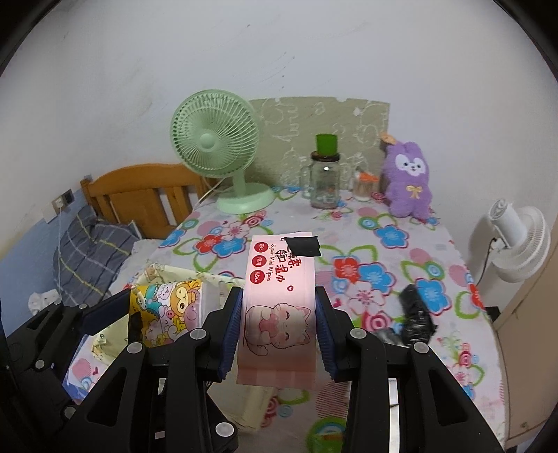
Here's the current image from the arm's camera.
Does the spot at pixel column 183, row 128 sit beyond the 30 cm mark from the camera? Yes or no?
Yes.
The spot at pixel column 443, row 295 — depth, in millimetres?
287 mm.
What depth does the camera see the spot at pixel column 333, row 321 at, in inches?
3.4 in.
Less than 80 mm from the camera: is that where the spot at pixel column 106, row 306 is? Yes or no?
No.
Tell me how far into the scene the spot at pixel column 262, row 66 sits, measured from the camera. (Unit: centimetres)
46.8 cm.
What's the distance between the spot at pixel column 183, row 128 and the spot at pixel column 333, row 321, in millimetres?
482 mm.
